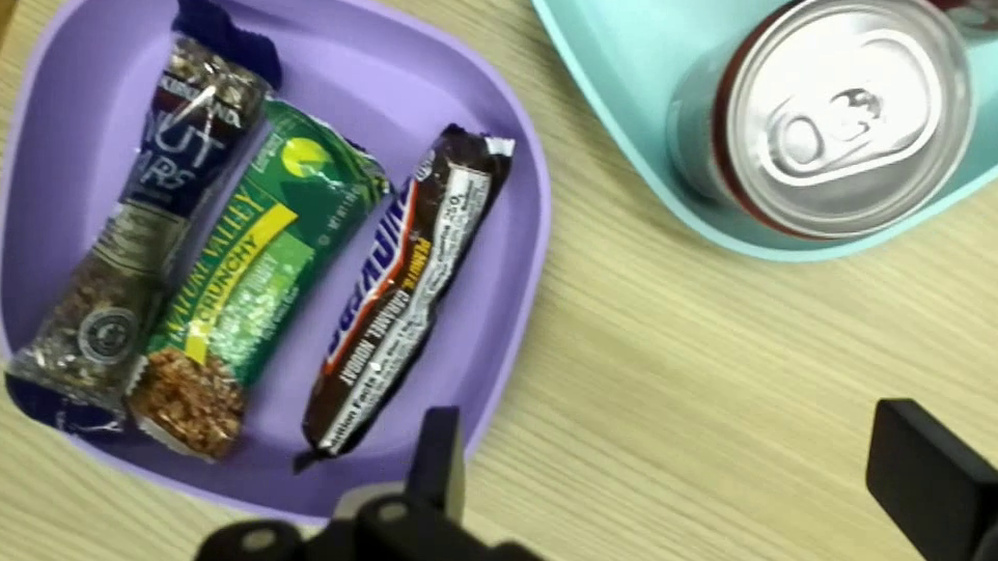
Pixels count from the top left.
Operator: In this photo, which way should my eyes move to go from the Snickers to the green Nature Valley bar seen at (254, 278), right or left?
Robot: left
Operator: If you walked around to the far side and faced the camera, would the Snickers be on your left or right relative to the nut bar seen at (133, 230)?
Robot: left
